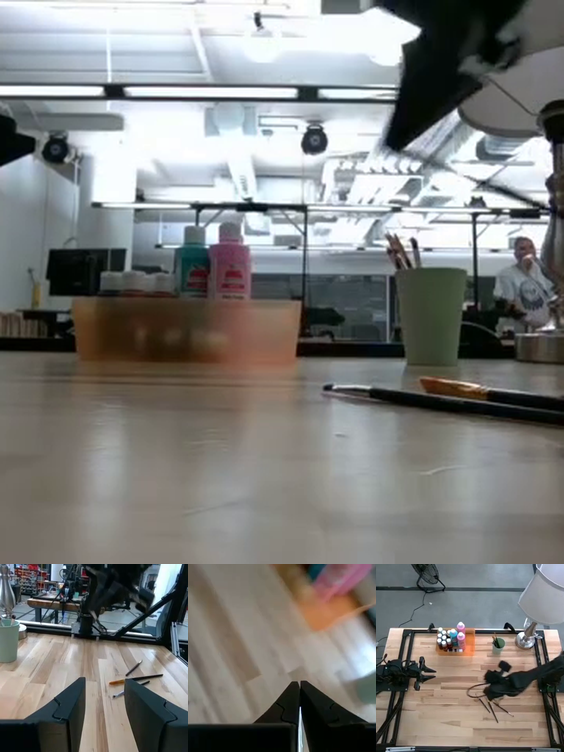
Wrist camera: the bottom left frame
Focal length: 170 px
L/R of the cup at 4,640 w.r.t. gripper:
left
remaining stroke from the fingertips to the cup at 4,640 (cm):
33.7
